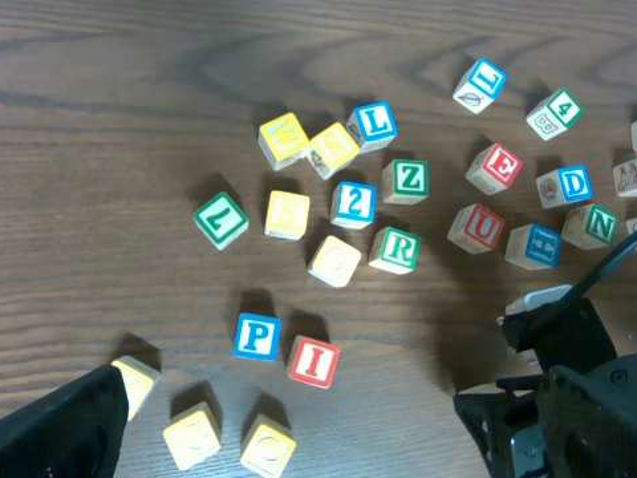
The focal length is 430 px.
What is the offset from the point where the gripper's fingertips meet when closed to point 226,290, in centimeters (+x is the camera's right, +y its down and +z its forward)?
(-7.4, 0.6, 24.6)

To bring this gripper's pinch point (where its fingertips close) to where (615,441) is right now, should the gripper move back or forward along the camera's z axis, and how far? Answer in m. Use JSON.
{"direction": "back", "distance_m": 0.028}

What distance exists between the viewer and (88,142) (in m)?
0.341

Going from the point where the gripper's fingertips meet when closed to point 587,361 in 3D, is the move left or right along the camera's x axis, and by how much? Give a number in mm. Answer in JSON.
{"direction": "right", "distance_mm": 150}

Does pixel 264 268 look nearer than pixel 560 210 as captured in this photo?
Yes

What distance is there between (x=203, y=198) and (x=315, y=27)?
0.188 metres

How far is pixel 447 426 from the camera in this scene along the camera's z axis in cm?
35.5

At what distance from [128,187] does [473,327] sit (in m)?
0.309

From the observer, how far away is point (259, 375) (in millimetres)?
336

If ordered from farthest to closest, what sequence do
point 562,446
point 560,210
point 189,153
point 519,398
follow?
point 560,210, point 189,153, point 519,398, point 562,446

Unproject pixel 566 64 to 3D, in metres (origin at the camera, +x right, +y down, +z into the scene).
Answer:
(0.254, -0.179, 0.434)

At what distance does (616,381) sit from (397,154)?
255mm

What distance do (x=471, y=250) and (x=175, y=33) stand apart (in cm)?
31.5

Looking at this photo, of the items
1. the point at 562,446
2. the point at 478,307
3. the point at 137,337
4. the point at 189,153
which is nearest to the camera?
the point at 562,446

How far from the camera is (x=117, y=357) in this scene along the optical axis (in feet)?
1.052

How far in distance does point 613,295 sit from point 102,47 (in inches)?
19.96

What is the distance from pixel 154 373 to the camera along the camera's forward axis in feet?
1.031

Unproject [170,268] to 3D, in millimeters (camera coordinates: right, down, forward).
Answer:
(-115, 23, 337)

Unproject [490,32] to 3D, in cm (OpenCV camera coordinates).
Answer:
(17.1, -20.6, 42.4)

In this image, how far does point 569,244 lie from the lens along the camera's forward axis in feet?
1.317

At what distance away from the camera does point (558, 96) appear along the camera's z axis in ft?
1.275

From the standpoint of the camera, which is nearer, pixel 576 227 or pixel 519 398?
pixel 519 398

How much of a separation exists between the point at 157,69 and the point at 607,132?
435mm

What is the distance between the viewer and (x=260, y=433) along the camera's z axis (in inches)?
11.86

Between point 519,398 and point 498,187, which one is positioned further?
point 498,187

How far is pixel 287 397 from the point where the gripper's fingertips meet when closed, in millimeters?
259

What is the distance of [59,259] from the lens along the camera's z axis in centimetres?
32.4
